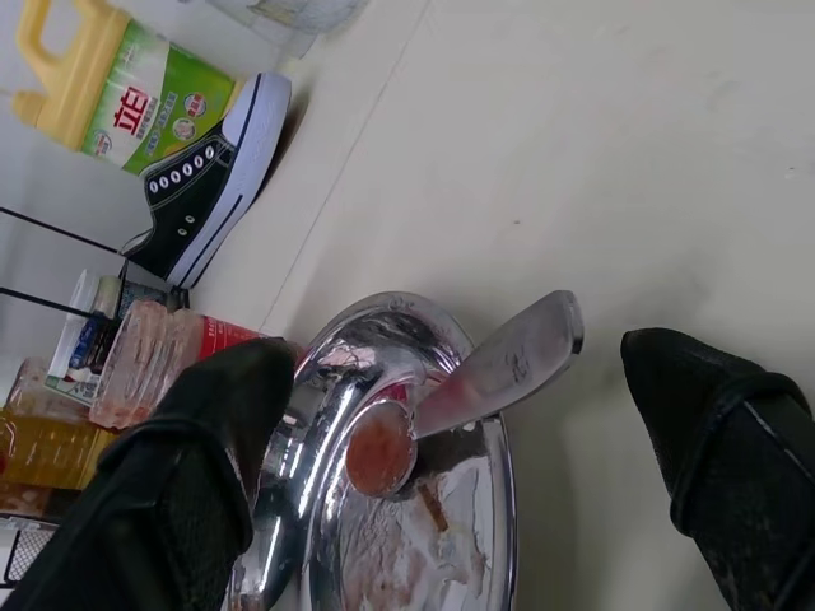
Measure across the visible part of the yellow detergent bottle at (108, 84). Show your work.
True size ≈ 13.8 cm
Edge pixels: (71, 148), (143, 26)
Size in pixels = √((143 − 71)² + (148 − 26)²) = 142 px
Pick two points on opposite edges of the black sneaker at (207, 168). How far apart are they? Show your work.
True size ≈ 7.7 cm
Edge pixels: (183, 151), (252, 200)
Size in pixels = √((252 − 183)² + (200 − 151)²) = 85 px
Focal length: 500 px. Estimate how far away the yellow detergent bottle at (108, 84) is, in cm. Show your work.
Depth = focal length × true size / size in pixels = 500 × 13.8 / 142 = 48.6 cm
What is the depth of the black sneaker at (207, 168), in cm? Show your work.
Depth = focal length × true size / size in pixels = 500 × 7.7 / 85 = 45.3 cm
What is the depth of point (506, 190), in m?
0.168
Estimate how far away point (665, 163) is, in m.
0.120
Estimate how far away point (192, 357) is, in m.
0.209
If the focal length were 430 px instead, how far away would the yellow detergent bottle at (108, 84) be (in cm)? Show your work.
Depth = focal length × true size / size in pixels = 430 × 13.8 / 142 = 41.8 cm
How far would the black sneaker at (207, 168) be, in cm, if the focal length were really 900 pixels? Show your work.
Depth = focal length × true size / size in pixels = 900 × 7.7 / 85 = 81.5 cm
